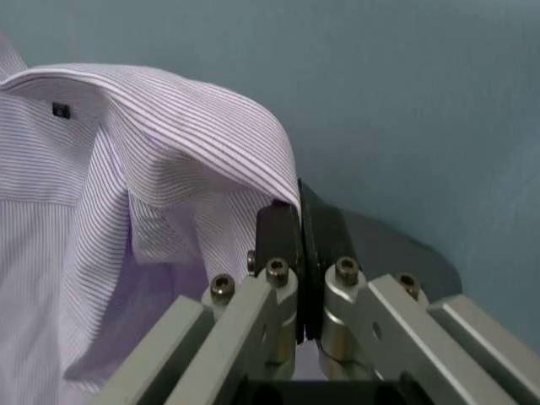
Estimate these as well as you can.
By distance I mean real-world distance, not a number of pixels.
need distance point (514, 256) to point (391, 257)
As the crow flies, point (514, 256) to point (391, 257) is 20.5 cm.
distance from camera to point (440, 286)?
Measured from the camera, point (440, 286) is 50.3 cm away.
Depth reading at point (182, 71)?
Measured from the camera, point (182, 71) is 50.8 cm away.
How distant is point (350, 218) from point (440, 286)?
distance from point (440, 286) to point (350, 218) is roughly 18.6 cm
